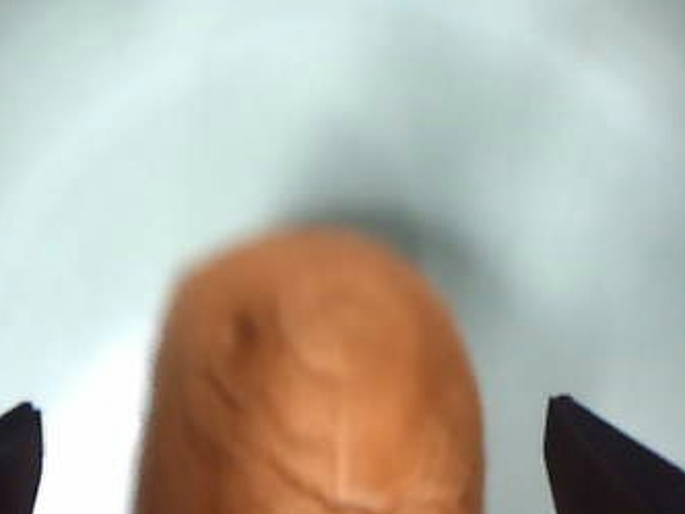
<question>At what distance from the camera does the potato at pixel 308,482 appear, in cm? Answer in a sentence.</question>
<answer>In camera coordinates, the potato at pixel 308,482 has a depth of 11.8cm.</answer>
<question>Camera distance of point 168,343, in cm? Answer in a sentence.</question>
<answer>The camera sees point 168,343 at a depth of 13.6cm.</answer>
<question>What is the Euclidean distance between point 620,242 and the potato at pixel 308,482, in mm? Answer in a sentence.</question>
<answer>Between point 620,242 and the potato at pixel 308,482, the distance is 76mm.</answer>
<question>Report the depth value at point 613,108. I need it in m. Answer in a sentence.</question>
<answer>Point 613,108 appears at a camera distance of 0.162m.</answer>
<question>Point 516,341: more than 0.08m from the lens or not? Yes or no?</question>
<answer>Yes.</answer>
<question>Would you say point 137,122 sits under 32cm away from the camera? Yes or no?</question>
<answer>Yes.</answer>
